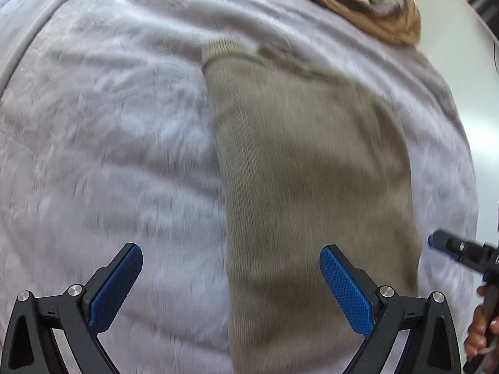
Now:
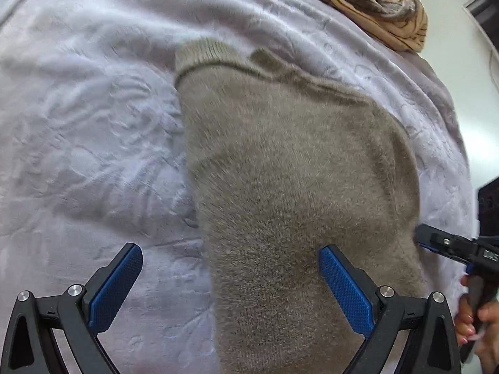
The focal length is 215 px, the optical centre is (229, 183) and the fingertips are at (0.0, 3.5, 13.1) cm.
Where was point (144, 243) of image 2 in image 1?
[174, 181]
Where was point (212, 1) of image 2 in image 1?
[226, 11]
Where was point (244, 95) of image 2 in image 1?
[251, 78]
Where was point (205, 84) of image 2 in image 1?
[223, 70]
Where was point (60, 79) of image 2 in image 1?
[110, 66]
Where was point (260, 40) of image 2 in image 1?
[264, 39]
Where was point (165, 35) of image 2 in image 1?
[192, 37]
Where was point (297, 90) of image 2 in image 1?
[291, 75]
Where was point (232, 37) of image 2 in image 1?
[243, 38]
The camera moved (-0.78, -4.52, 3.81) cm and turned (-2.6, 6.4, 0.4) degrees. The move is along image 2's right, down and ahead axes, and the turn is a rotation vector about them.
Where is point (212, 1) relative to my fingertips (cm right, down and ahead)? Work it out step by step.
Match in image 1: (226, 11)
Lens distortion: too large to triangulate
Depth by eye ≈ 15.2 cm
Right of the camera ≈ -1.7 cm
Down from the camera ≈ -17.7 cm
Offset = (right, down, depth) − fingertips = (-1.7, -17.7, 15.2) − (0.0, 3.5, 13.1) = (-1.7, -21.2, 2.1) cm
Between the fingers? no
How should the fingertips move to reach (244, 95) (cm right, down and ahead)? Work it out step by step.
Match in image 1: (251, 78)
Lens distortion: too large to triangulate
Depth by eye ≈ 12.4 cm
Right of the camera ≈ 0.9 cm
Down from the camera ≈ -5.4 cm
Offset = (right, down, depth) − fingertips = (0.9, -5.4, 12.4) − (0.0, 3.5, 13.1) = (0.9, -8.9, -0.7) cm
Between the fingers? no
